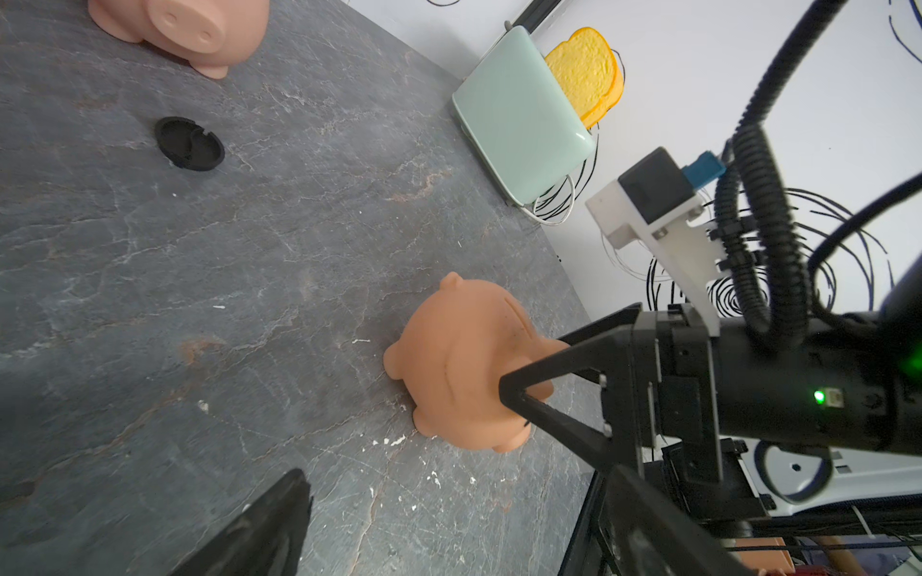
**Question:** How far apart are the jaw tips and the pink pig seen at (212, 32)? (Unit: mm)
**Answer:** About 273 mm from the pink pig seen at (212, 32).

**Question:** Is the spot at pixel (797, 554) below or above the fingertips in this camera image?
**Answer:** The spot at pixel (797, 554) appears below the fingertips in the camera image.

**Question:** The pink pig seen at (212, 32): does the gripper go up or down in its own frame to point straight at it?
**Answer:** For pointing at the pink pig seen at (212, 32), the required vertical shift in the gripper frame is up.

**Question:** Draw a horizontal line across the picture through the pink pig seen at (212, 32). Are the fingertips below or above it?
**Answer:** The fingertips appear below the pink pig seen at (212, 32) in the picture.

